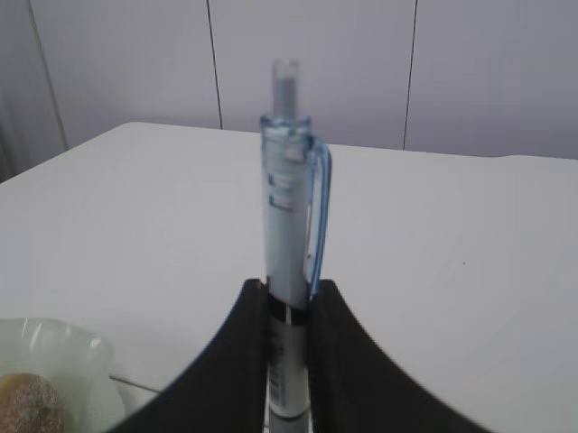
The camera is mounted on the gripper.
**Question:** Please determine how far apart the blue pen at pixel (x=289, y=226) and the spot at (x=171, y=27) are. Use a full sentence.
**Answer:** A string stretched from the blue pen at pixel (x=289, y=226) to the spot at (x=171, y=27) would measure 38.3 inches.

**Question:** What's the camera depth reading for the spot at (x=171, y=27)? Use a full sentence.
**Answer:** The estimated depth of the spot at (x=171, y=27) from the camera is 37.8 inches.

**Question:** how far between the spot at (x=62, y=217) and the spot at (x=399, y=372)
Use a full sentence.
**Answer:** A string stretched from the spot at (x=62, y=217) to the spot at (x=399, y=372) would measure 25.8 inches.

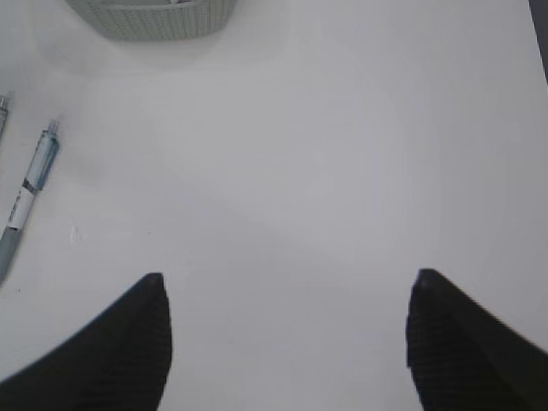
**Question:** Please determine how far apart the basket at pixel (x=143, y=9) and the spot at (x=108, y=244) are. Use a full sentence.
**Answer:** A string stretched from the basket at pixel (x=143, y=9) to the spot at (x=108, y=244) would measure 7.5 inches.

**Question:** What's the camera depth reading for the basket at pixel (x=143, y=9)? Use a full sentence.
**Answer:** The estimated depth of the basket at pixel (x=143, y=9) from the camera is 14.5 inches.

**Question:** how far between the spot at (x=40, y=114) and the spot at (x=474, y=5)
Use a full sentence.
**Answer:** A string stretched from the spot at (x=40, y=114) to the spot at (x=474, y=5) would measure 16.7 inches.

